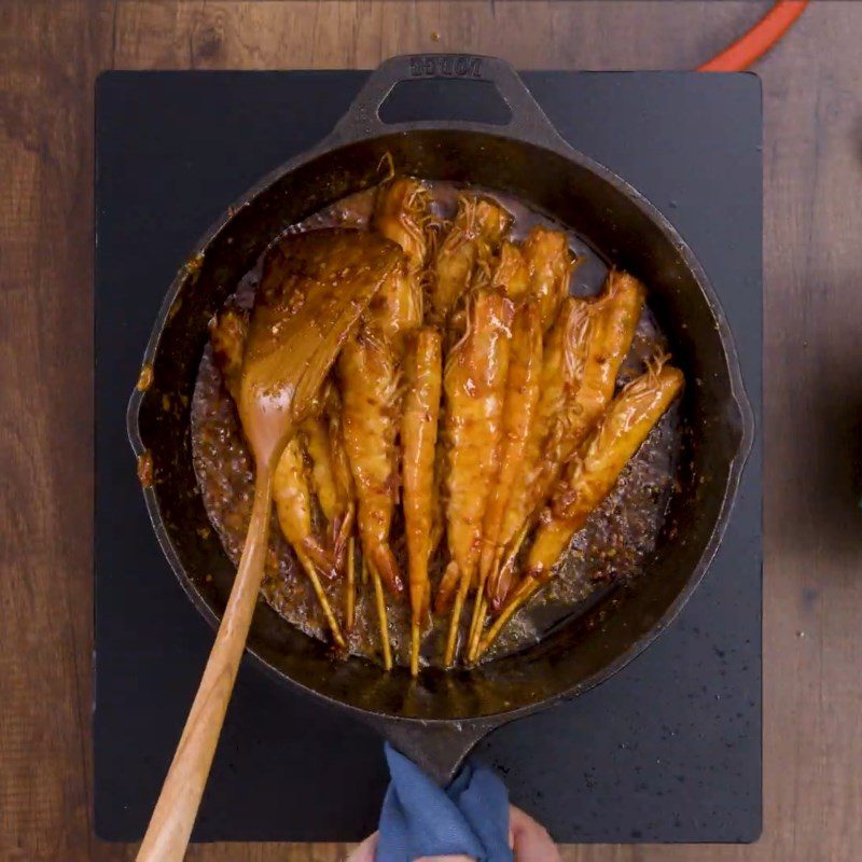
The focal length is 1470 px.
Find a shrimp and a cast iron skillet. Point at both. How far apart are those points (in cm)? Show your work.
Shrimp: at (471, 439), depth ≈ 73.2 cm
Cast iron skillet: at (613, 233), depth ≈ 75.3 cm
Gap across the image ≈ 12.9 cm
Depth gap = 75.3 - 73.2 = 2.1 cm
Total distance = √(gap across the image² + depth gap²) = √(12.9² + 2.1²) = 13.1 cm
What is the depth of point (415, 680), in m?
0.747
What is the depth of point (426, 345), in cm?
72.7
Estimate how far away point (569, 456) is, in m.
0.752
